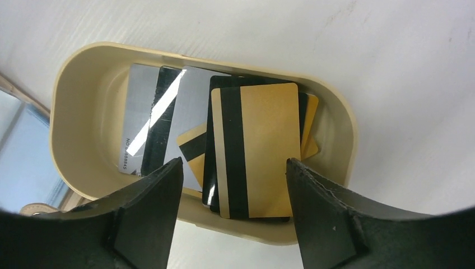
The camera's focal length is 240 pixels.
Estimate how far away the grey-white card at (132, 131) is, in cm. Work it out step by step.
Real size ≈ 8.4 cm
Endpoints: (125, 172), (145, 65)
Size in pixels = √((145 − 125)² + (172 − 65)²) = 109 px
Distance from the camera = focal length × real size / size in pixels = 240 × 8.4 / 109 = 18.5 cm
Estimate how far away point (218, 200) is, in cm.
16.1
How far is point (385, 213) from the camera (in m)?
0.065
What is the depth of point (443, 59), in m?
0.162
